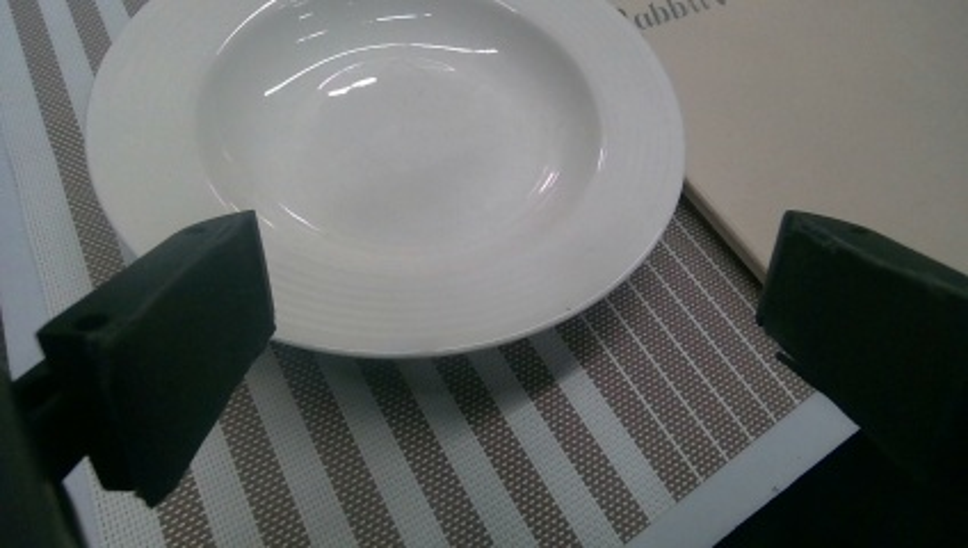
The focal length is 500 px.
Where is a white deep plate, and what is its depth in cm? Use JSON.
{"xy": [441, 135], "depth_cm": 21.2}
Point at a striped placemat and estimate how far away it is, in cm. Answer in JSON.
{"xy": [539, 439], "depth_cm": 16.1}
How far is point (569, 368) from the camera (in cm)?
17.4
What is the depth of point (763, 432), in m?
0.171
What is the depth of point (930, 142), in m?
0.250
